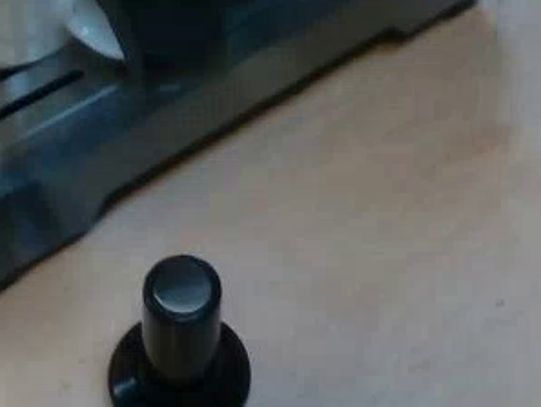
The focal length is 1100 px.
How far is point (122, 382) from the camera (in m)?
0.382
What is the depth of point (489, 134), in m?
0.477
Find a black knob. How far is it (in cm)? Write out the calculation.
Location: (179, 367)
Endpoints: (115, 350), (244, 350)
Apparent span = 244 − 115 = 129 px
Actual span ≈ 4.6 cm
Distance = focal length × actual span ÷ apparent span = 1100 × 4.6 ÷ 129 = 39.2 cm
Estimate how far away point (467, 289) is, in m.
0.425
